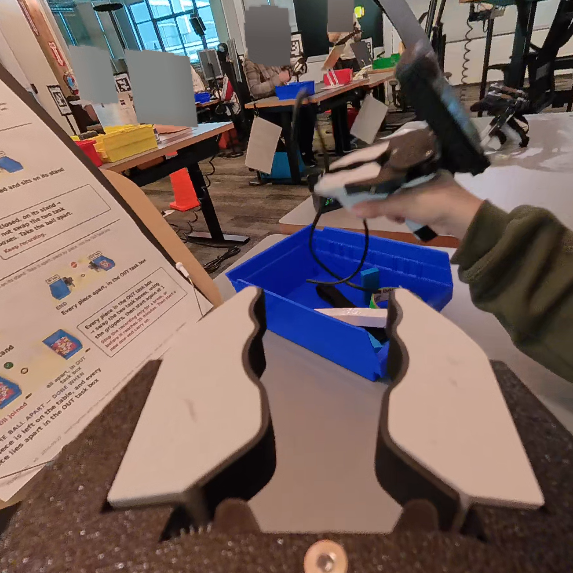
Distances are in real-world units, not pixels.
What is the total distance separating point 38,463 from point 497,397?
39.2cm

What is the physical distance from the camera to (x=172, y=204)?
12.292ft

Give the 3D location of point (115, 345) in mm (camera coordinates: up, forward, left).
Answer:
(-69, 412, 183)

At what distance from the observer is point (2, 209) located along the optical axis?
1.308 ft

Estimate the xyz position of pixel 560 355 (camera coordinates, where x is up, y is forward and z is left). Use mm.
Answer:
(-67, 305, -264)

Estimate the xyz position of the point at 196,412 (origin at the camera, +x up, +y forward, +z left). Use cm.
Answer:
(-2.8, 7.7, 1.9)

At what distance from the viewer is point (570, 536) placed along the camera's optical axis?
0.153 feet

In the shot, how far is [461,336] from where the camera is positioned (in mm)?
93

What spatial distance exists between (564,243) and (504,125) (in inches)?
41.01

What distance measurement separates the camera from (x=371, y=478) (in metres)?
0.35

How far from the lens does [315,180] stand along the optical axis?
0.95m

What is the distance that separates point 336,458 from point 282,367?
17.4cm

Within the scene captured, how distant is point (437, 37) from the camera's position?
2.26m

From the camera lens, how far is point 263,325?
4.93 inches

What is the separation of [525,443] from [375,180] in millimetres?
342

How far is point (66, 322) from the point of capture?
39.4 cm
